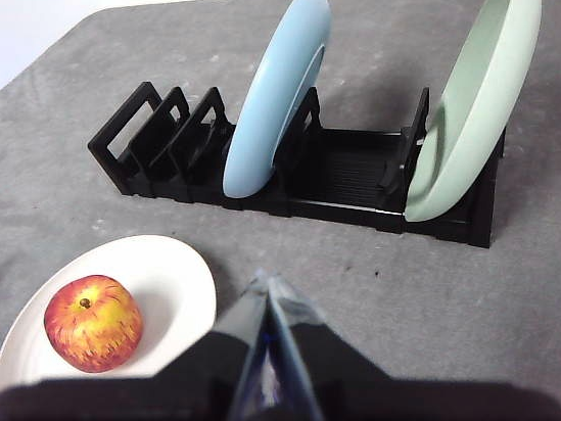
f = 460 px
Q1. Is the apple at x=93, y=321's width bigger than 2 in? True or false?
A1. True

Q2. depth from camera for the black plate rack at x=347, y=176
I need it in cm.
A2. 46

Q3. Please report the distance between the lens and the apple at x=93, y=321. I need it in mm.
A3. 347

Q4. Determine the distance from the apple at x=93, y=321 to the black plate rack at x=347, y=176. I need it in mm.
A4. 268

